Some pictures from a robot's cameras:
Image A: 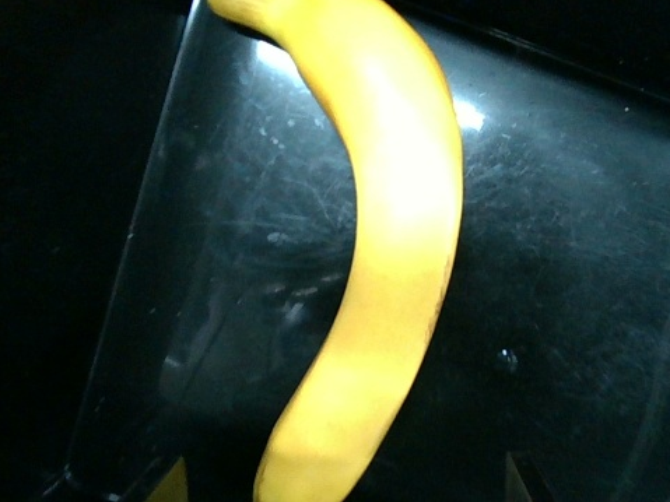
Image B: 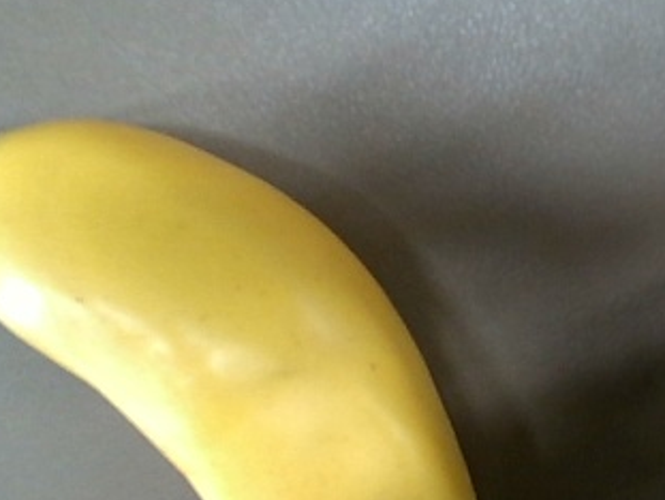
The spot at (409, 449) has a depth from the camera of 4.4 inches.
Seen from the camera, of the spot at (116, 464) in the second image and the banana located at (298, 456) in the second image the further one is the spot at (116, 464) in the second image.
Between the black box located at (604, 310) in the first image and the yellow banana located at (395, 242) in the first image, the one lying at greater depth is the black box.
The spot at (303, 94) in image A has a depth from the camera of 7.7 inches.
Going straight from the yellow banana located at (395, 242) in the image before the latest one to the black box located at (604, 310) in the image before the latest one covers 3.7 inches.
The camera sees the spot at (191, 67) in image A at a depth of 7.8 inches.
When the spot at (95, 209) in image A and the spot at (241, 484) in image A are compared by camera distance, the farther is the spot at (241, 484) in image A.
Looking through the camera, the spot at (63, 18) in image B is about 5.5 inches away.
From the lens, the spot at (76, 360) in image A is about 8.1 inches away.
